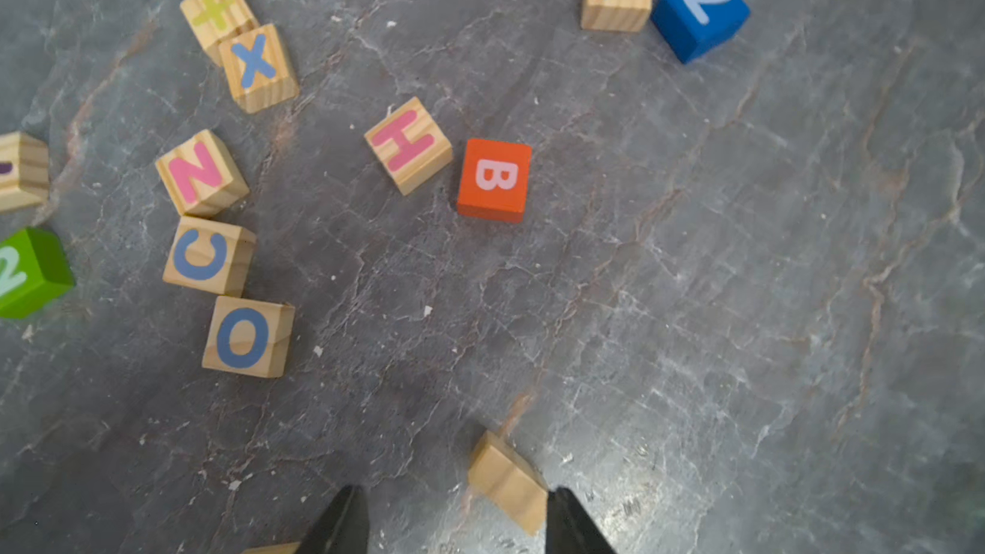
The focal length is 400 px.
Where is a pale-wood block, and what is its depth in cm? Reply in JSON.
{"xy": [200, 172], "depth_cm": 18.7}
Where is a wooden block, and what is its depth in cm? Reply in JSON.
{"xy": [3, 179], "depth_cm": 19.3}
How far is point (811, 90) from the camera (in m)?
0.190
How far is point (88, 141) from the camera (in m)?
0.210
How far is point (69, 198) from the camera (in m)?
0.205
